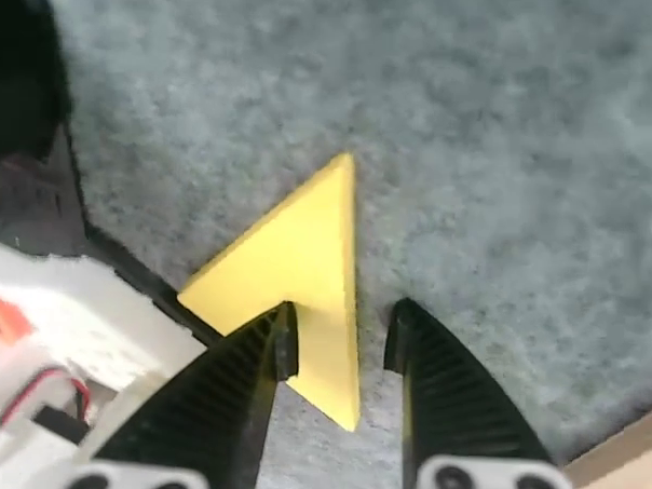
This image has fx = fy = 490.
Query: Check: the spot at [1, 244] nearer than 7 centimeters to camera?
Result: Nope
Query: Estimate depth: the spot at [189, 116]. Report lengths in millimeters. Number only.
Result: 104
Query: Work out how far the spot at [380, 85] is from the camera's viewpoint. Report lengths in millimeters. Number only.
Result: 87
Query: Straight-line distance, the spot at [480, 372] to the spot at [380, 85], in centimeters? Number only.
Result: 6.0
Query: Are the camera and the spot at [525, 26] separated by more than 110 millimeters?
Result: Nope
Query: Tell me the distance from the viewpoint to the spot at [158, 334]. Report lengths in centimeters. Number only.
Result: 15.0
